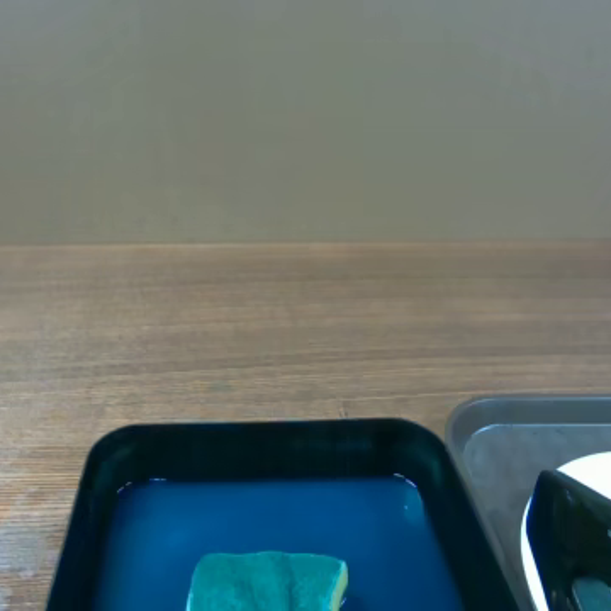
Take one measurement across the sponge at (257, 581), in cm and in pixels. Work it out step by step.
Real size: about 6.5 cm
Edge pixels: (192, 581), (347, 581)
Apparent size = 347 - 192 = 155 px
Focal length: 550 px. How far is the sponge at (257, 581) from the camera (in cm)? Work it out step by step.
Depth = focal length * real size / apparent size = 550 * 6.5 / 155 = 23.1 cm
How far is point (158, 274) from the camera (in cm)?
55.2
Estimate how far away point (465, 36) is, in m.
0.514
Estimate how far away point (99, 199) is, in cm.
58.2
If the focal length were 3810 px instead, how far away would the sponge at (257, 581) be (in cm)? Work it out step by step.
Depth = focal length * real size / apparent size = 3810 * 6.5 / 155 = 159.8 cm
